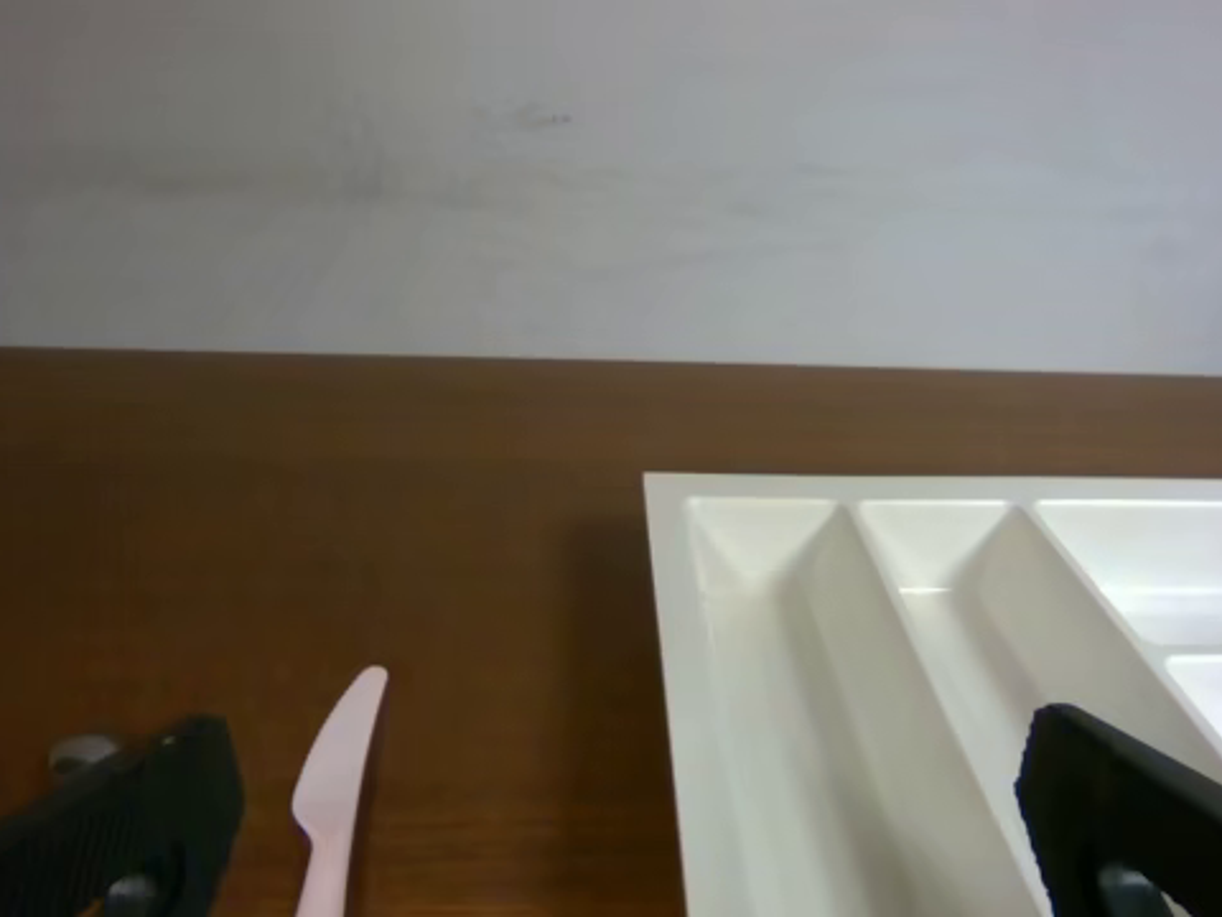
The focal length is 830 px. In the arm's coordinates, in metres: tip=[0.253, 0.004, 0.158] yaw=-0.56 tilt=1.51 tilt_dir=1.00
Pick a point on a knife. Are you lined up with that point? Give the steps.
Knife: pixel (337, 760)
Spot straight below the gripper: below the image
Error right in the image ≈ -0.096 m
Error up in the image ≈ 0.134 m
Image right, in the arm's axes = (cos(yaw), sin(yaw)) = (cos(-0.56), sin(-0.56)) = (0.847, -0.531)
Image up, in the arm's axes = (-sin(yaw), cos(yaw)) = (0.531, 0.847)
Move = error right × image right + error up × image up = -0.096 × (0.847, -0.531) + 0.134 × (0.531, 0.847) = (-0.010, 0.164) m
New position = tip + move = (0.253, 0.004) + (-0.010, 0.164) = (0.243, 0.168) m
Distance to move = √((-0.010)² + 0.164²) = 0.164 m
Lined up (within 0.02 m)? 0.164 ≥ 0.02, so no
